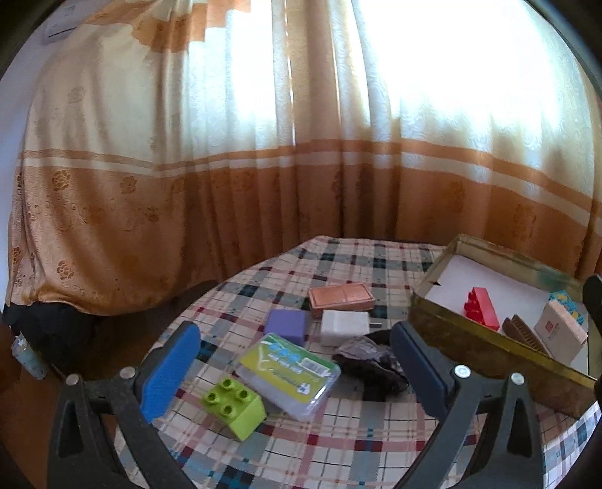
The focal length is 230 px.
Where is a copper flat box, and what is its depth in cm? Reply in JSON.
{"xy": [341, 295], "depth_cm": 26.1}
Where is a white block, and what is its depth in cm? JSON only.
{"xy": [344, 322], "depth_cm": 21.5}
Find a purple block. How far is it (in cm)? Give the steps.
Location: (286, 325)
Opposite edges: (268, 316), (307, 329)
Size in the image = √((307 - 268)² + (329 - 316)²) = 41 px
Real size ≈ 4.2 cm
Distance from the camera = focal length · real size / size in the image = 230 · 4.2 / 41 = 23.6 cm
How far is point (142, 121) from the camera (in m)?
0.726
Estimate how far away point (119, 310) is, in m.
0.766
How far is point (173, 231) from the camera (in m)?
1.011
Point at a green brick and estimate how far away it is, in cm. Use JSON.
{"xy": [233, 407], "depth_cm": 12.1}
